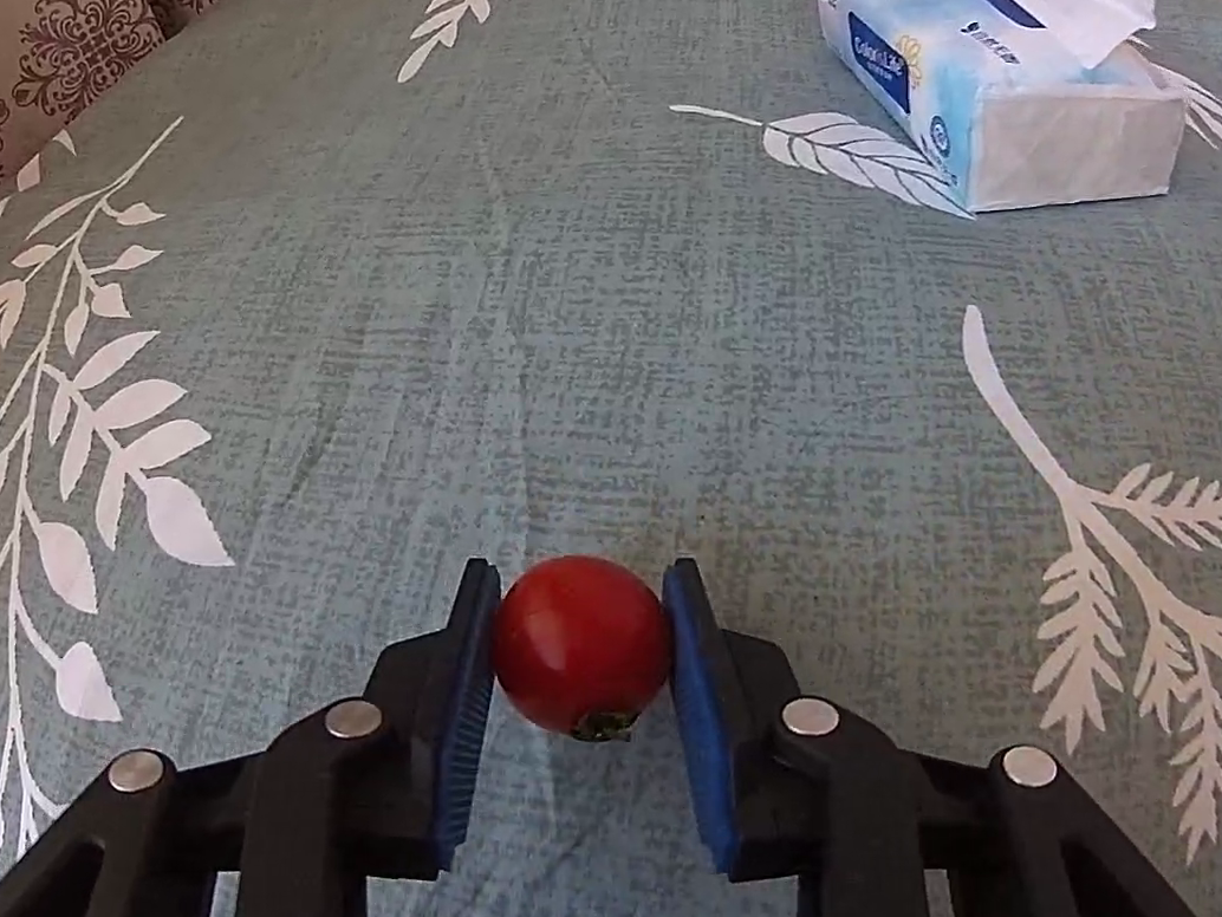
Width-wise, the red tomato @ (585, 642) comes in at 0.03 meters.
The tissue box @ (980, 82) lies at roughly 0.16 meters from the camera.
